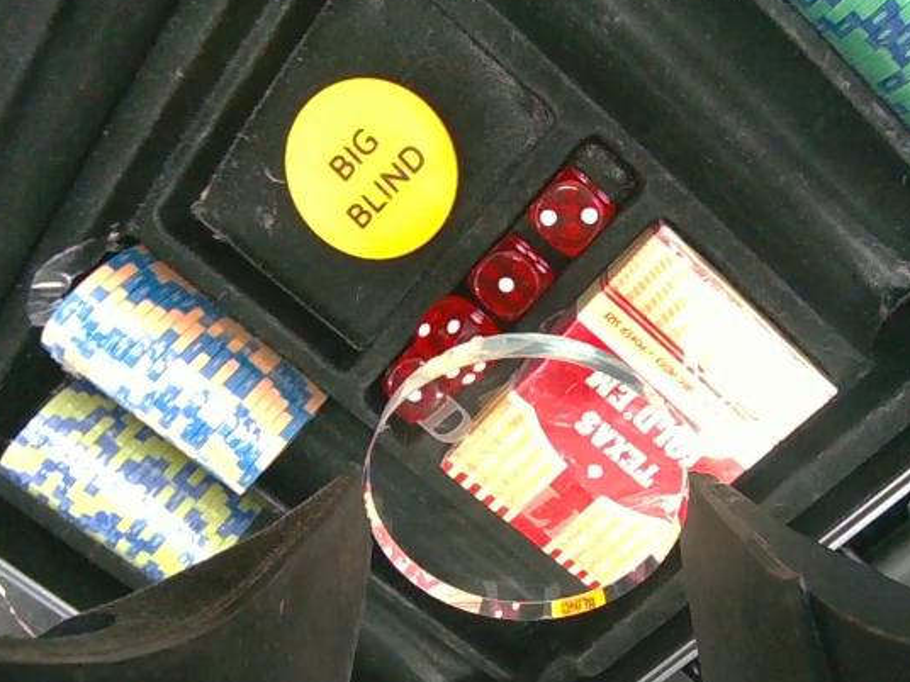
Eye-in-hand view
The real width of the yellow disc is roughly 4.8 centimeters.
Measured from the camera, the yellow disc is 20.2 centimeters away.
